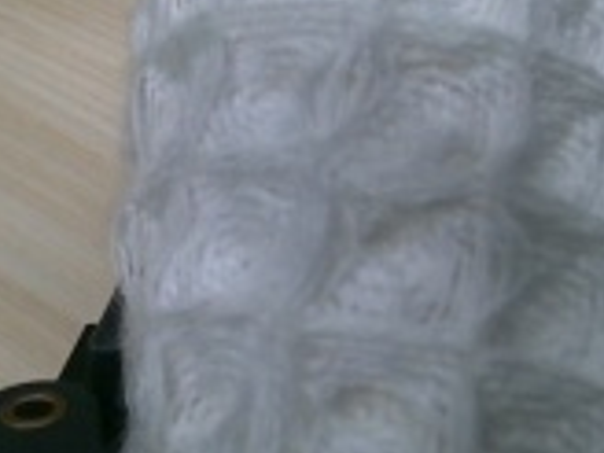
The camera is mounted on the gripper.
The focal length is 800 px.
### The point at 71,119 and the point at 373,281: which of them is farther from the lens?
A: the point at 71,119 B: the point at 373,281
A

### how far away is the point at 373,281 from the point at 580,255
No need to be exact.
18 millimeters

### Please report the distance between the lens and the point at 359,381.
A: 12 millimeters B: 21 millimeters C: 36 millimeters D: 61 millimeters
D

